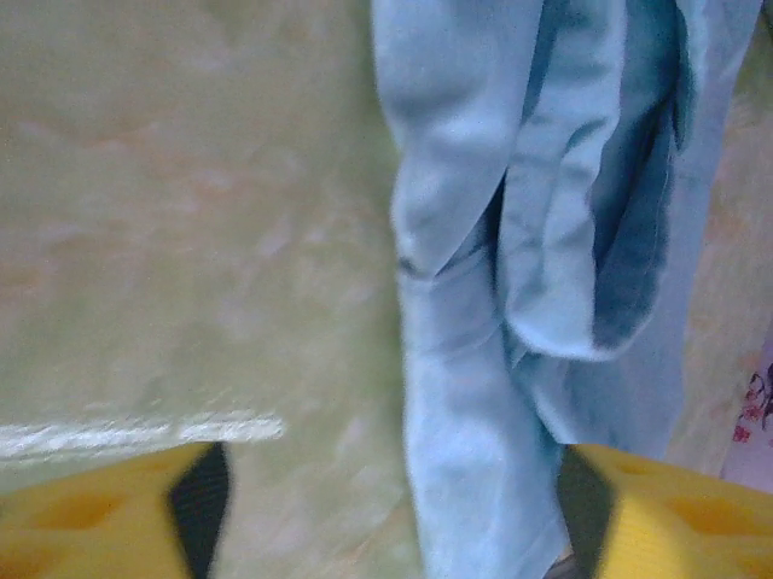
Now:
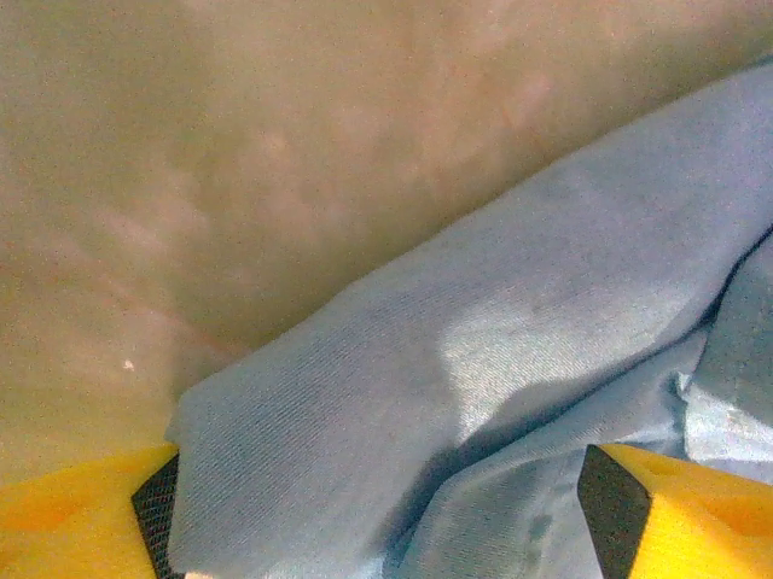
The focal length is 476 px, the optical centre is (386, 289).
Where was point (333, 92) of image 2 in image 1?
out of view
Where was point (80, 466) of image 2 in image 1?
moved
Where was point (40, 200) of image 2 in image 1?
out of view
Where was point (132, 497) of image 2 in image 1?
on the gripper
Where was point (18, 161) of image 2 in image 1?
out of view
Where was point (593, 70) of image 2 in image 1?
out of view
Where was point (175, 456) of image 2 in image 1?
on the gripper
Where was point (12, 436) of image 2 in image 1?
out of view
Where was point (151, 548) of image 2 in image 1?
on the gripper
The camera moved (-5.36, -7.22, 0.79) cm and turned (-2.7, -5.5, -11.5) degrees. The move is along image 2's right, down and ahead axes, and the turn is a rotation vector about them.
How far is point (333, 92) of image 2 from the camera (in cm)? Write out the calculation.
In image 1: out of view, so can't triangulate
Estimated depth ≈ 7.9 cm
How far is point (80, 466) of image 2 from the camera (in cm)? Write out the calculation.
In image 1: it moved, so can't triangulate
Estimated depth ≈ 7.9 cm
